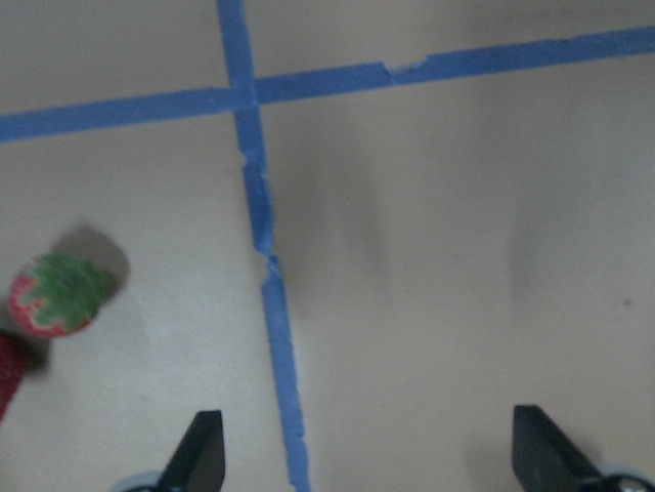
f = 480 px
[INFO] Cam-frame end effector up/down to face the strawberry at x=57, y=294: up
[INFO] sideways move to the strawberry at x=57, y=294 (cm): 10.7 left
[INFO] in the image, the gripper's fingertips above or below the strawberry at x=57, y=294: below
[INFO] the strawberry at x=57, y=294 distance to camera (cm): 16.5
